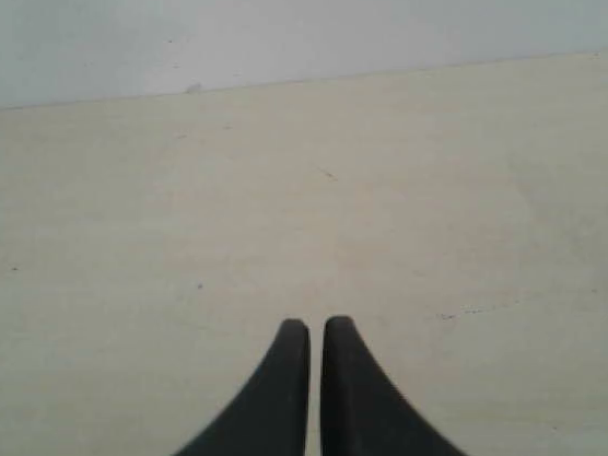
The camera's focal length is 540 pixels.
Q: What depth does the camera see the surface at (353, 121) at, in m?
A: 0.556 m
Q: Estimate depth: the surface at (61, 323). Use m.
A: 0.381 m
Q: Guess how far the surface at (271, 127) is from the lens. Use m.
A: 0.574 m
